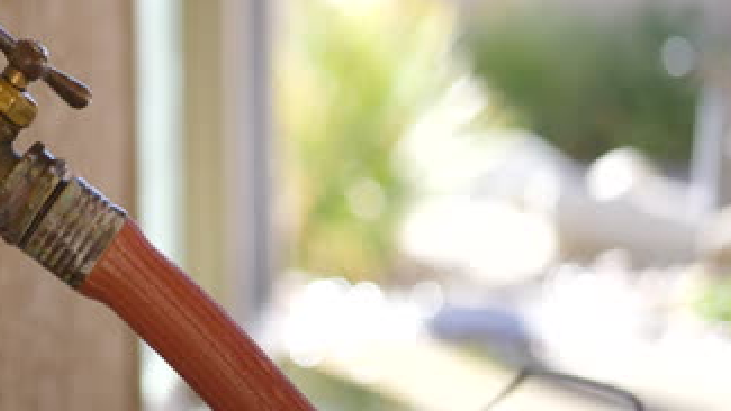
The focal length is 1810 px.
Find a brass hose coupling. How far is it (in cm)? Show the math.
Pixel: (55, 216)
Edge pixels: (7, 178), (100, 254)
Size in pixels = √((100 - 7)² + (254 - 178)²) = 120 px
Physical size ≈ 3.6 cm
Depth = focal length · physical size / size in pixels = 1810 · 3.6 / 120 = 54.3 cm
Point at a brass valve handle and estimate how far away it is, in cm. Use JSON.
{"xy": [25, 57], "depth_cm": 55.0}
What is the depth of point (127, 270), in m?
0.539
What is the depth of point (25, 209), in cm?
54.4
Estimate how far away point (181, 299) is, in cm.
53.9
